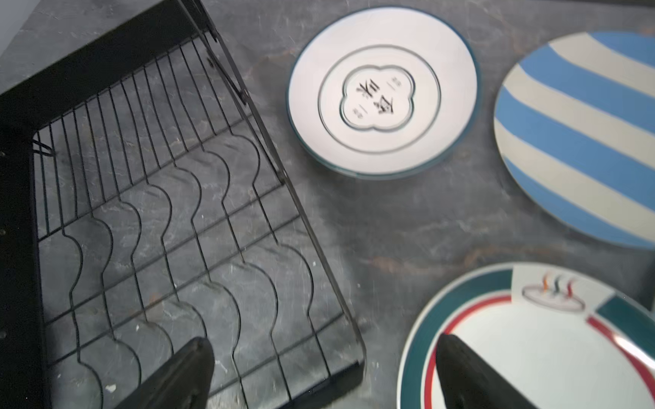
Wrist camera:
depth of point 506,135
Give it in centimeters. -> 25.0 cm
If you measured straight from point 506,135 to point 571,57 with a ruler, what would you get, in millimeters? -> 106 mm
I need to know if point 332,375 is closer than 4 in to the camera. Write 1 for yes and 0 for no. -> 0
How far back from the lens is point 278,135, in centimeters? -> 29.3 cm
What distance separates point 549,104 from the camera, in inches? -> 9.9 in
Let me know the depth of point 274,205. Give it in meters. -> 0.268 m
